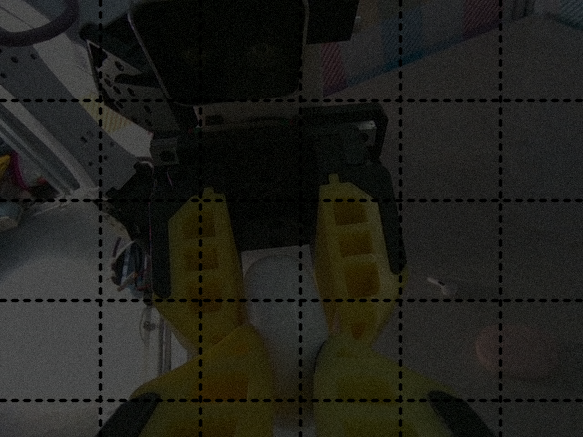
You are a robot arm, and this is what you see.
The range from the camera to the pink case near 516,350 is 0.299 m.
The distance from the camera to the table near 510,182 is 0.444 m.
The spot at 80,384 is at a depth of 0.442 m.
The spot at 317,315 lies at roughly 0.092 m from the camera.
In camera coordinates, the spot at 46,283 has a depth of 0.594 m.
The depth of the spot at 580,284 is 0.341 m.
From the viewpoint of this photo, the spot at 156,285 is 0.111 m away.
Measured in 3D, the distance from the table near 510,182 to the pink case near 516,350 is 0.231 m.
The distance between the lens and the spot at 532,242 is 0.384 m.
